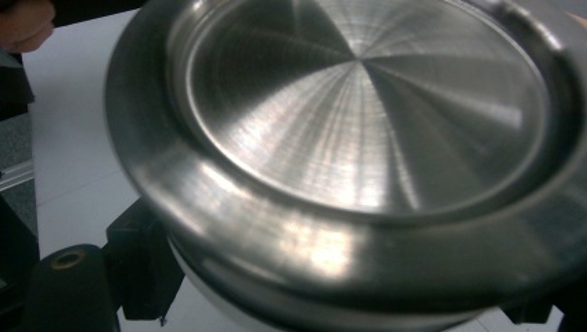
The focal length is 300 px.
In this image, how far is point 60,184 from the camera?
8.54 inches

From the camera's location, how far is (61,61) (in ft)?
1.00

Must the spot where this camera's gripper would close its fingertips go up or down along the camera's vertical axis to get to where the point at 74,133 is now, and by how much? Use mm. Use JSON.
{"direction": "up", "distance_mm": 36}

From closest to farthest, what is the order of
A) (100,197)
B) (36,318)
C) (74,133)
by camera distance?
(36,318) → (100,197) → (74,133)

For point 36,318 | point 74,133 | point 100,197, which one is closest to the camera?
point 36,318

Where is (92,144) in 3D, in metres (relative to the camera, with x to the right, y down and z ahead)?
(-0.161, -0.018, 0.239)

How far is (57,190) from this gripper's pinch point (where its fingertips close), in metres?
0.20

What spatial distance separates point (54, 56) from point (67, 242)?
0.23 metres

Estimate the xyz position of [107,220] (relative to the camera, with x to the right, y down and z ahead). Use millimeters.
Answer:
(-123, 36, 199)

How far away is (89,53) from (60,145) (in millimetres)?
128

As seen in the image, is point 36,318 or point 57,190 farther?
point 57,190

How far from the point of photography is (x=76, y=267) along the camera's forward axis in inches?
2.50

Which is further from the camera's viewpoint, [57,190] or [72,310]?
[57,190]

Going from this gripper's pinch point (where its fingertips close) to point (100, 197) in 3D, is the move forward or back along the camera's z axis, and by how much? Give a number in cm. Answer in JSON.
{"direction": "forward", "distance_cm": 9.8}

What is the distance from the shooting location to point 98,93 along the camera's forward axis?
27.6 cm

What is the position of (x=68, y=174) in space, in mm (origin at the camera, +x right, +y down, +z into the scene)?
(-167, 6, 222)

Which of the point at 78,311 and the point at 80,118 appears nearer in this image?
the point at 78,311

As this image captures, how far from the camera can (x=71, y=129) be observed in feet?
0.82

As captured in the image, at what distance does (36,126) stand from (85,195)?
97 millimetres

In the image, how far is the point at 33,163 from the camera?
229 mm

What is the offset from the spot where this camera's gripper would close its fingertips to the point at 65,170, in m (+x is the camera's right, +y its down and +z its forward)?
(-0.180, -0.005, 0.112)

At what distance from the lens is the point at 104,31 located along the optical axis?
33.5 cm

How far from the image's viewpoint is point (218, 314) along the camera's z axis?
163 millimetres

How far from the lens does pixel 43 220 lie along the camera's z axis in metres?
0.20

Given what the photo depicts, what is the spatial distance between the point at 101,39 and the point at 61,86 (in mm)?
78

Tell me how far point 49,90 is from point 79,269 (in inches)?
11.67
